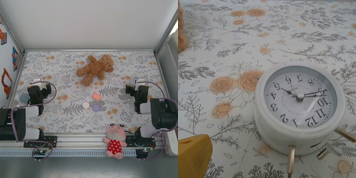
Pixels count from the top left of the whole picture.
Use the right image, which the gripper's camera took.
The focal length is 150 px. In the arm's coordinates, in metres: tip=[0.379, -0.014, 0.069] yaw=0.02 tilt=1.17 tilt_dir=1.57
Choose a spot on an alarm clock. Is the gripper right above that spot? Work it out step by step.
Alarm clock: at (298, 100)
Where the gripper would land: (282, 163)
Offset right in the image ≈ 0.013 m
Offset up in the image ≈ 0.043 m
Image right, in the arm's axes = (cos(yaw), sin(yaw)) = (cos(0.02), sin(0.02)) = (1.000, 0.020)
Image up, in the arm's axes = (-sin(yaw), cos(yaw)) = (-0.020, 1.000)
Move = offset right * image right + offset up * image up = 0.013 * (1.000, 0.020) + 0.043 * (-0.020, 1.000) = (0.012, 0.043) m
New position = tip + move = (0.379, -0.014) + (0.012, 0.043) = (0.391, 0.029) m
Length of the move = sqrt(0.012^2 + 0.043^2) = 0.045 m
Lined up (within 0.02 m)? 0.045 >= 0.02, so no
